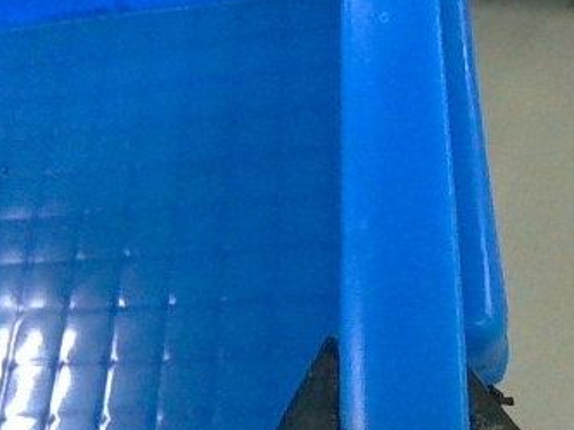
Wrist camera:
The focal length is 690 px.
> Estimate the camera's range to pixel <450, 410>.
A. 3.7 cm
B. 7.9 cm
B. 7.9 cm
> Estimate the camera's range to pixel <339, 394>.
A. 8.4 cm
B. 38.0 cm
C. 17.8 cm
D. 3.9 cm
A. 8.4 cm
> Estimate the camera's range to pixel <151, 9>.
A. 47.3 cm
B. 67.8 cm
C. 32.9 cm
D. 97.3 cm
C. 32.9 cm
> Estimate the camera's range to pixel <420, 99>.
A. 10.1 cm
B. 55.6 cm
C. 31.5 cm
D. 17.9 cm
A. 10.1 cm
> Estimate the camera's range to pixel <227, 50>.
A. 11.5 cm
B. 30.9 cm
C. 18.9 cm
B. 30.9 cm
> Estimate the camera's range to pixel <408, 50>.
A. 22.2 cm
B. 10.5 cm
B. 10.5 cm
